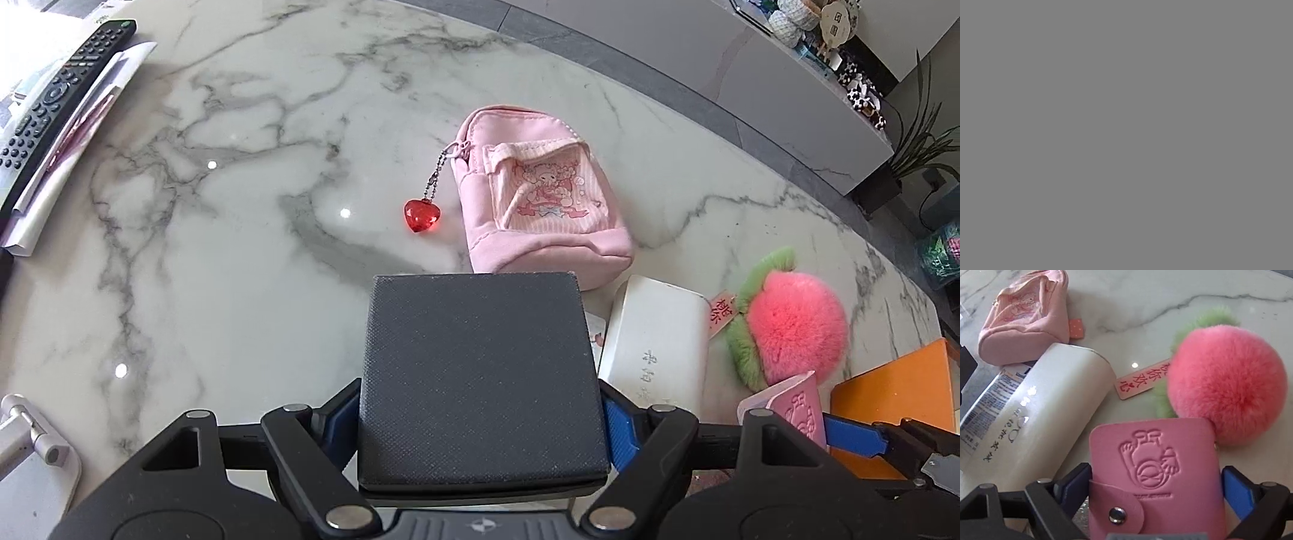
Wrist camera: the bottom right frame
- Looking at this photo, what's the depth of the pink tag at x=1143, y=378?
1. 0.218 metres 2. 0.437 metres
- 1
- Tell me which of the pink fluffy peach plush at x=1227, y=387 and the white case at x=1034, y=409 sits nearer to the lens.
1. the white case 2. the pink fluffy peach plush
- 2
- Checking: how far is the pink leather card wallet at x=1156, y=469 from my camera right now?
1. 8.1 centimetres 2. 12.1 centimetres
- 2
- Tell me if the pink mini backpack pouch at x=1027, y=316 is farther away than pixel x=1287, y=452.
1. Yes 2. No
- 1
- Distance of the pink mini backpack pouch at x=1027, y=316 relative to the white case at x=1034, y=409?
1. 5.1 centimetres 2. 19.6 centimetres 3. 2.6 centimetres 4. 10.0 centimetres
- 4
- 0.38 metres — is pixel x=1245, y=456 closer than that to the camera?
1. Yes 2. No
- 1
